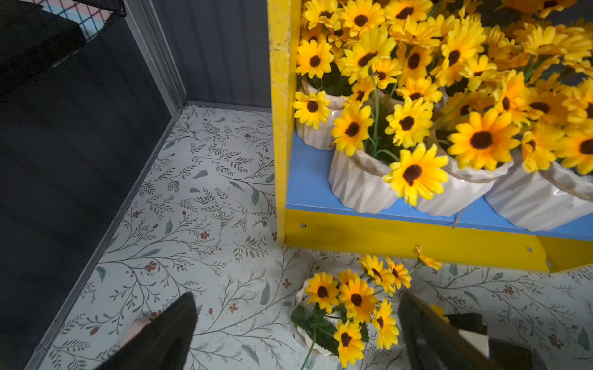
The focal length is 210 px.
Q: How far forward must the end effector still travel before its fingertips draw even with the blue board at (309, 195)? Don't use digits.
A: seventeen centimetres
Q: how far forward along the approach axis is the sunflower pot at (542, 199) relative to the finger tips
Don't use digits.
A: thirteen centimetres
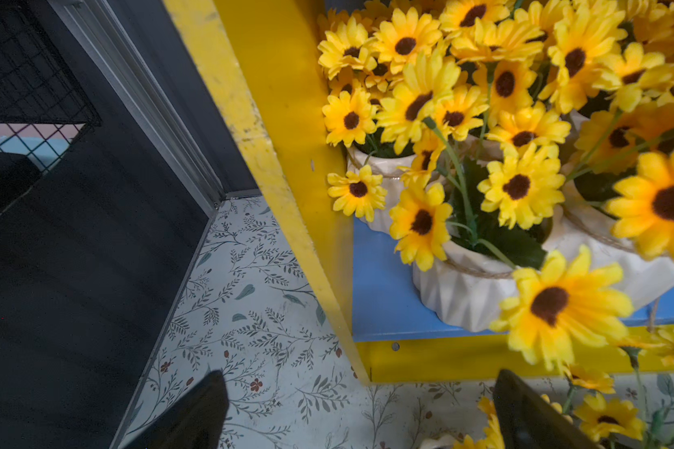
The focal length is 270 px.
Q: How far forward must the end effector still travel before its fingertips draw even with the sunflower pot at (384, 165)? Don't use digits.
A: fifteen centimetres
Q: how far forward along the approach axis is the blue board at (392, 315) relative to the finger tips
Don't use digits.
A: ten centimetres
